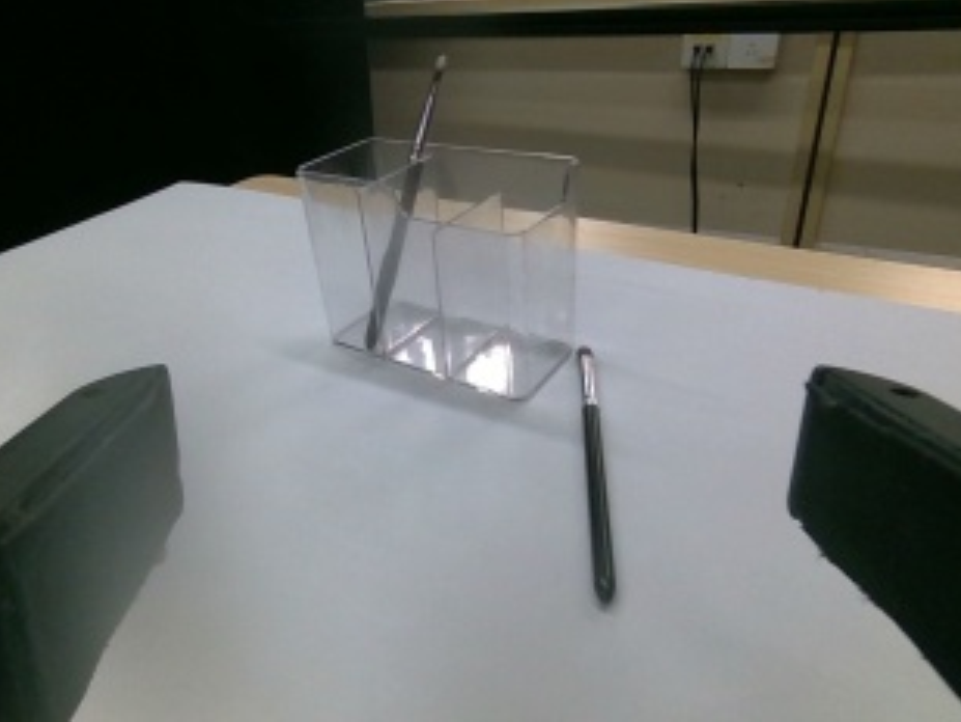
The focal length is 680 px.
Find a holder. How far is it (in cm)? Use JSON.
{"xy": [452, 272], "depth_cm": 30.0}
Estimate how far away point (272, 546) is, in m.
0.258
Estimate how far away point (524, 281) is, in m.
0.288
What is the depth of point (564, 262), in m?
0.313
